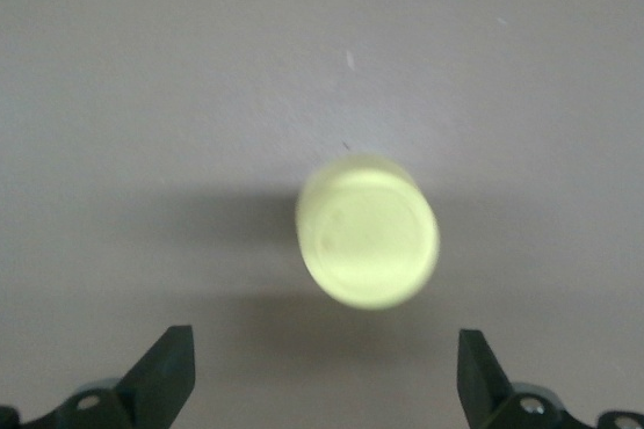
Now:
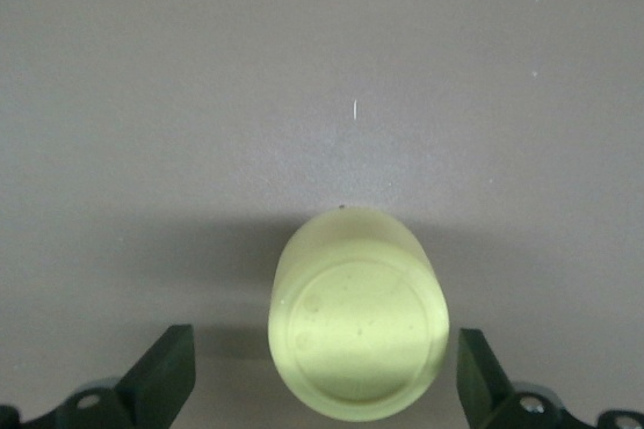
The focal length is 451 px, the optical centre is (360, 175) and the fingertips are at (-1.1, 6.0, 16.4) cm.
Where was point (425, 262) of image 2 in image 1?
[423, 197]
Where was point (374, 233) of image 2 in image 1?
[378, 164]
